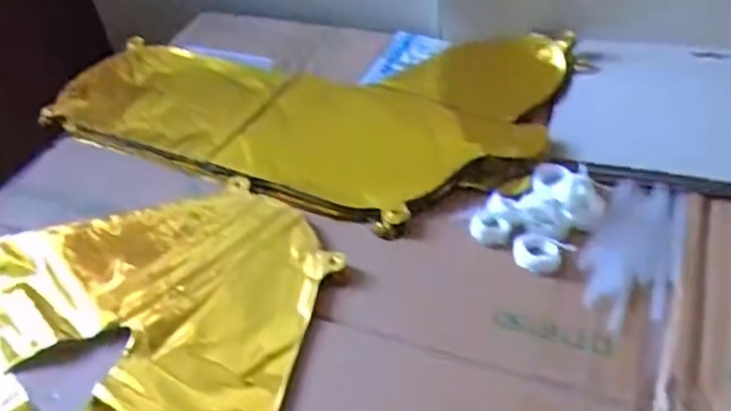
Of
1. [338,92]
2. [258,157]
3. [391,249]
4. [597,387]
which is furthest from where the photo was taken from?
[338,92]

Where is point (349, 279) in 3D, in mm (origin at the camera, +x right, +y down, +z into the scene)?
(-10, 45, 422)

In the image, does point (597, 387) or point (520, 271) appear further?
point (520, 271)

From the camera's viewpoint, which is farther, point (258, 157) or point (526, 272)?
point (258, 157)

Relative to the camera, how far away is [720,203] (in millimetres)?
440

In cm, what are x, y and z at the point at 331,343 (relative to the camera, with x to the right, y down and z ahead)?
(-1.9, 7.8, 38.8)

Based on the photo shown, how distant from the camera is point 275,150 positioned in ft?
1.705

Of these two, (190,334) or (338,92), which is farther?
(338,92)

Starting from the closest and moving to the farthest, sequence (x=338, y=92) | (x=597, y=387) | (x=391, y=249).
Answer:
(x=597, y=387) < (x=391, y=249) < (x=338, y=92)

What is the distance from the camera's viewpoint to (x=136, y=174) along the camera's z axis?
533 mm

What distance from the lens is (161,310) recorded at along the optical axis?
412mm

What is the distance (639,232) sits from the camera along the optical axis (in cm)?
42.6

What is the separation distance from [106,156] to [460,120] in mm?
288

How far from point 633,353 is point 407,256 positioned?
0.142 m

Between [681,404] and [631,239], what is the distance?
110mm

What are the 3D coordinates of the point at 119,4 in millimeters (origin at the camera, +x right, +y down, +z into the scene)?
(-339, -277, 948)

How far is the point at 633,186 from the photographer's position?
45.3 centimetres

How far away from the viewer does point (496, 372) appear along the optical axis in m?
0.370

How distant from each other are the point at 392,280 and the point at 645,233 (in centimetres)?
15.9

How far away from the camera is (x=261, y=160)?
51.3cm

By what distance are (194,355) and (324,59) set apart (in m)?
0.320

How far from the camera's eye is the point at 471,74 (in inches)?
22.61

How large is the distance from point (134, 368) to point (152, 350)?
16mm
